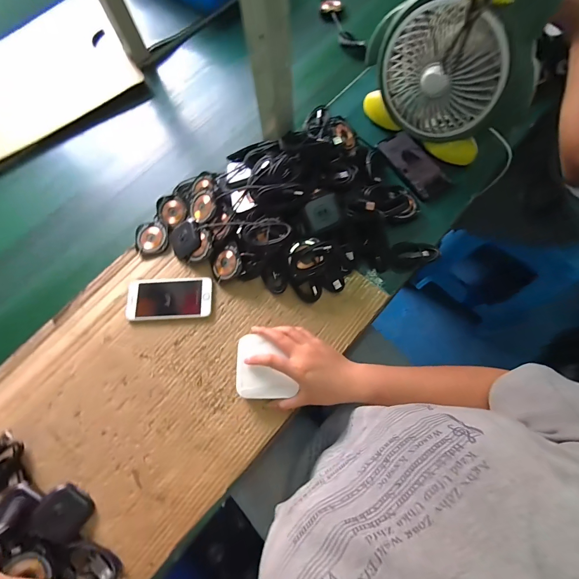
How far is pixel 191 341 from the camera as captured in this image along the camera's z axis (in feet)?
1.577

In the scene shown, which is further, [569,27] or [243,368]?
[569,27]

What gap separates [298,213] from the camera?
48.3 centimetres

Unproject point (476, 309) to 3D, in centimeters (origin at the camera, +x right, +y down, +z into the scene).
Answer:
(67.7, 7.2, 111.5)

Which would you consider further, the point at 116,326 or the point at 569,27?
the point at 569,27

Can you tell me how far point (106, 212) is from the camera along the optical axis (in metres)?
0.619

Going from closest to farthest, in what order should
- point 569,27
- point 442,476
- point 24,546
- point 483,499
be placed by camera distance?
1. point 483,499
2. point 442,476
3. point 24,546
4. point 569,27

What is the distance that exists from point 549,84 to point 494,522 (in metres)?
0.792

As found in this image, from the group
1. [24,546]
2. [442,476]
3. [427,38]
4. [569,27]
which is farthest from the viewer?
[569,27]

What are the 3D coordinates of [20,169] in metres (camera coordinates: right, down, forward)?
(-0.555, -0.247, 0.635)

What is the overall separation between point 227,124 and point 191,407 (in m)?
0.576

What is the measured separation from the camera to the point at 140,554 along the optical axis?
396 mm

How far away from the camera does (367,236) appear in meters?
0.502

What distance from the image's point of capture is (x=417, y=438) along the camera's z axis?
29.4cm

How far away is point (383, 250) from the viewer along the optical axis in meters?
0.509

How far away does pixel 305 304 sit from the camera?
0.492 meters

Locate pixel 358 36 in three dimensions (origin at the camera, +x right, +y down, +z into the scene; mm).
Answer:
(152, -558, 678)

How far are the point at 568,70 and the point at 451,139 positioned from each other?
264 mm

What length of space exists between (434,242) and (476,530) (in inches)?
15.98

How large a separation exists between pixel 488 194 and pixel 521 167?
11.8cm

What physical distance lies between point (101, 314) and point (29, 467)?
0.224m

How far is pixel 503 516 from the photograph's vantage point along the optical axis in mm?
208
